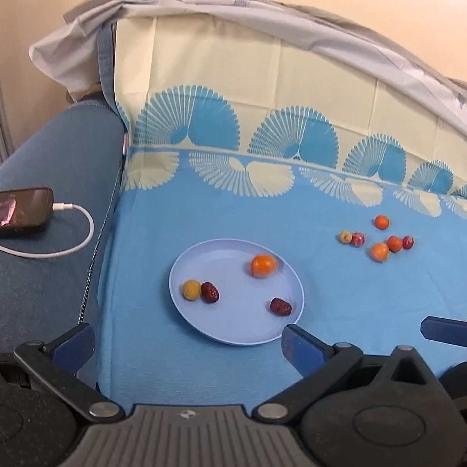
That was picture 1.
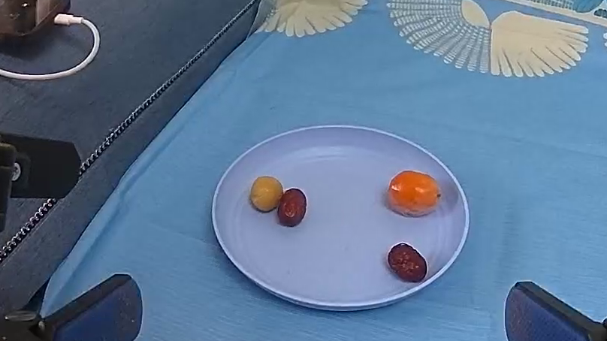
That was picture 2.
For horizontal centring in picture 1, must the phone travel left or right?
right
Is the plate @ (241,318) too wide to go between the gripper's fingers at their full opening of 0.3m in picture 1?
No
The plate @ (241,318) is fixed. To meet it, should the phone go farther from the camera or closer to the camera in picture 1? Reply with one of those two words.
farther
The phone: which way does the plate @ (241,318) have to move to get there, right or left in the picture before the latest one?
left
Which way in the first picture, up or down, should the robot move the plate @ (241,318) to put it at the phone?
up
